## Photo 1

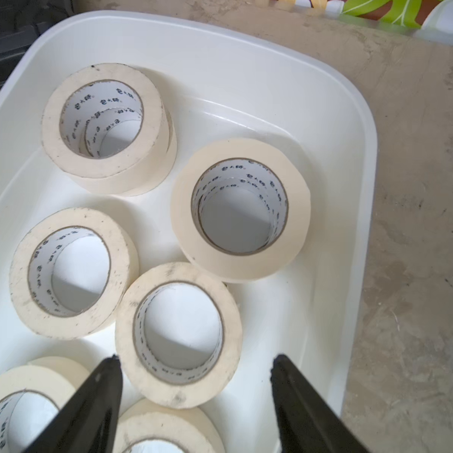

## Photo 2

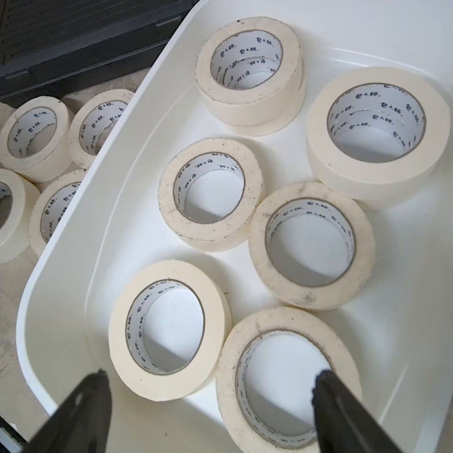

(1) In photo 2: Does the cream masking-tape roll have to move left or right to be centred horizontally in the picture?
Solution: Left
